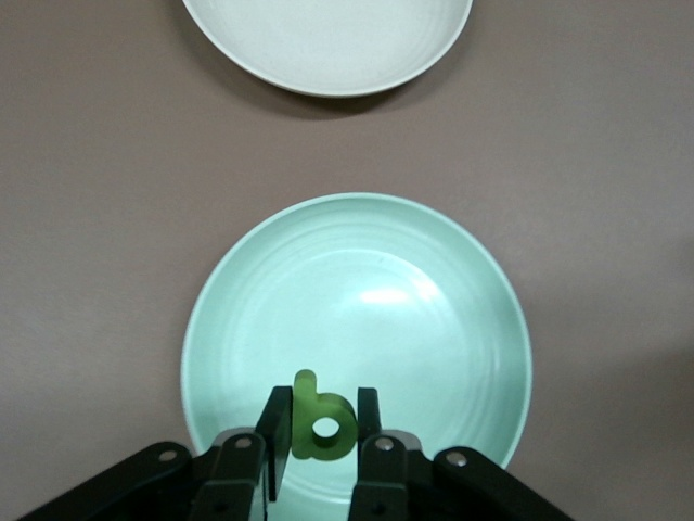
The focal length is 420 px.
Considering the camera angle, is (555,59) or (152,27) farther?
(555,59)

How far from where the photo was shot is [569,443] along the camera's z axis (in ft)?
0.873

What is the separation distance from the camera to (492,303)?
0.838 ft

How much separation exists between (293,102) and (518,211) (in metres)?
0.167

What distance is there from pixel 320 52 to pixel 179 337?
202 millimetres

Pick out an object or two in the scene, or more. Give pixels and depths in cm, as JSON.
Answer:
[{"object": "small green foam letter", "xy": [321, 418], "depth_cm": 14.4}, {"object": "round pale green plate", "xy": [435, 325], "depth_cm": 26.1}]

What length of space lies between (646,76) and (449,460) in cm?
34.0

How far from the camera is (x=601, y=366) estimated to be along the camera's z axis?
10.86 inches

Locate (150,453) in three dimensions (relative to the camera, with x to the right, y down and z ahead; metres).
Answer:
(-0.053, 0.050, 0.110)

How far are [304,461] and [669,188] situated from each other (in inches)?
12.29

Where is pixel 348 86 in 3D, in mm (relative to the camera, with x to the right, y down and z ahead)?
(-1, -116, 273)

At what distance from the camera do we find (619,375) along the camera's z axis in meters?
0.277

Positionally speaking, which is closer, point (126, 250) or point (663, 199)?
point (126, 250)

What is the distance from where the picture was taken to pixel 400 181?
276mm

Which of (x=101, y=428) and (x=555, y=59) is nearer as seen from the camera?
(x=101, y=428)

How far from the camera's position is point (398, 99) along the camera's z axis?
0.932 feet

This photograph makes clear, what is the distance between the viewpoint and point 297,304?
25.2 centimetres

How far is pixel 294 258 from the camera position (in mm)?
252
